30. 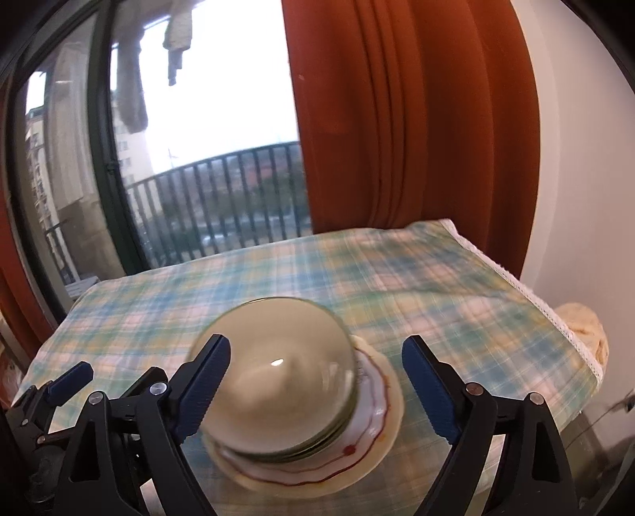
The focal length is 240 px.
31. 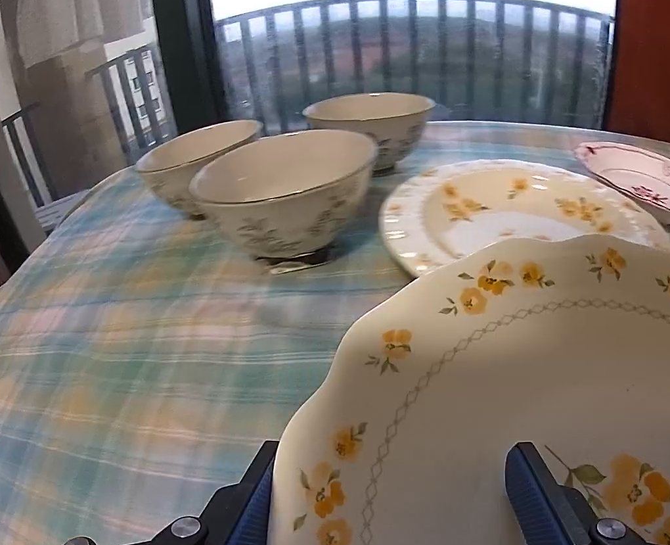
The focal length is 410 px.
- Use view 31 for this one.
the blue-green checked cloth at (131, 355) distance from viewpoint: 24.1 centimetres
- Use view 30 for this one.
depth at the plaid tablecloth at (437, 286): 41.1 centimetres
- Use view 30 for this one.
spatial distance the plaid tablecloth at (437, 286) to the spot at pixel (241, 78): 73.6 centimetres
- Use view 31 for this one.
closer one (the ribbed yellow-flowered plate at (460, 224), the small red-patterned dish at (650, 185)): the ribbed yellow-flowered plate
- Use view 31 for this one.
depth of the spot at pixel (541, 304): 13.9 centimetres
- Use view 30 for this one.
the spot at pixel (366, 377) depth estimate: 22.3 centimetres
